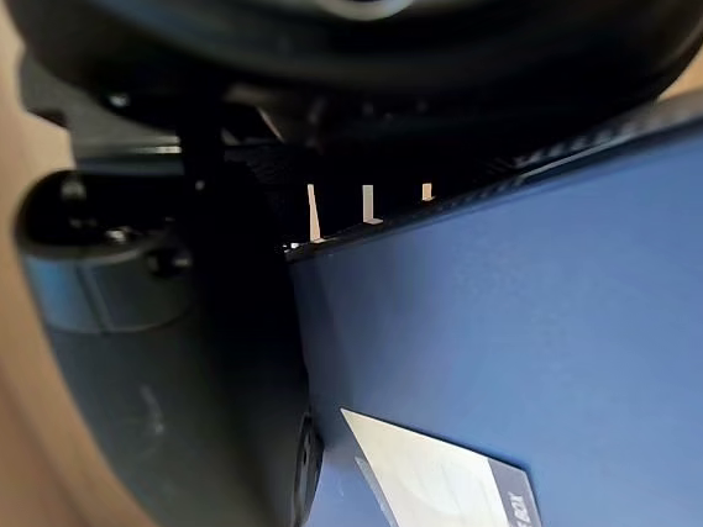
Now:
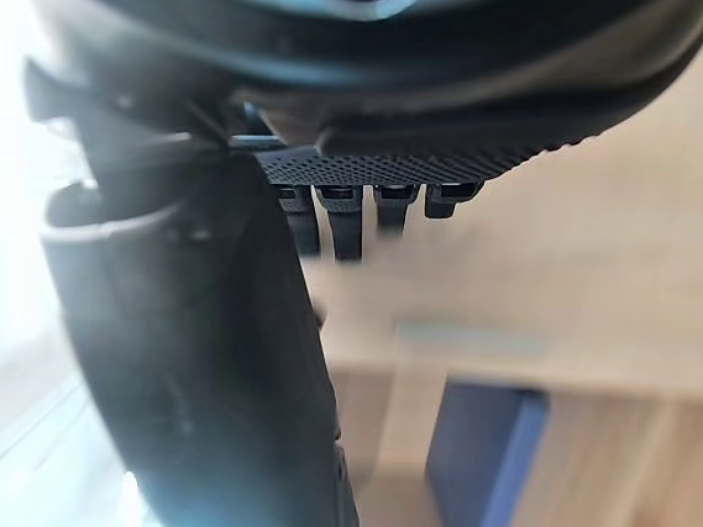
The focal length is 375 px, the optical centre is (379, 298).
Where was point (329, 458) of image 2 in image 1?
on the gripper
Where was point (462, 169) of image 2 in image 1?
on the gripper
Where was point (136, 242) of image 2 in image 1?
moved
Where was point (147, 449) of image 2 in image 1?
on the gripper
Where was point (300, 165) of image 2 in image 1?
on the gripper
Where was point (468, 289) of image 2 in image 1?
out of view
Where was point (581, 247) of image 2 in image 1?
out of view
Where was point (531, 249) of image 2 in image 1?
out of view
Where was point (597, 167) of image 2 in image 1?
out of view
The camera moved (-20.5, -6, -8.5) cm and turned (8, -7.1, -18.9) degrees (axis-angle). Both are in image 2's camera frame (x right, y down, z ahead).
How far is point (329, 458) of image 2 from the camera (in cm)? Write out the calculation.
Match in image 1: it moves with the camera, so can't triangulate
Depth by eye: about 6.9 cm
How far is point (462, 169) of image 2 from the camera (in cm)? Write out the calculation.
Match in image 1: it moves with the camera, so can't triangulate
Depth by eye: about 7.4 cm
